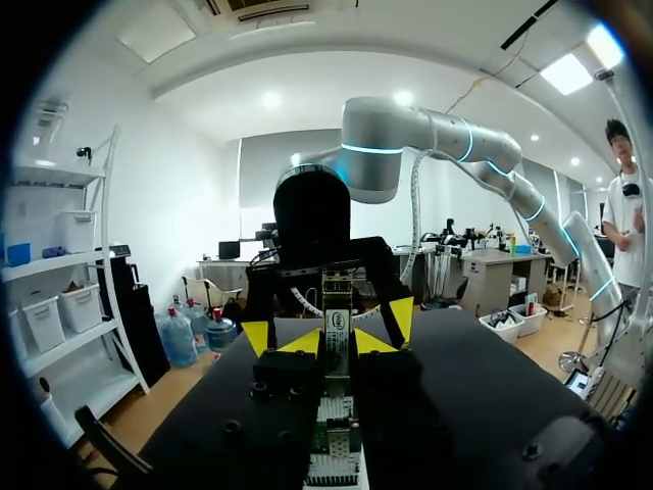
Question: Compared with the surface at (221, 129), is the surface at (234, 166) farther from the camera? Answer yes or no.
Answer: yes

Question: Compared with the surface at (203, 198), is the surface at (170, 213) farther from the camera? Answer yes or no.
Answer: no

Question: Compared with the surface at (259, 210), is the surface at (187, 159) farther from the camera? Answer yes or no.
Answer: no

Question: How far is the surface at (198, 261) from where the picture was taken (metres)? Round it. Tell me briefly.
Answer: Approximately 2.3 metres.

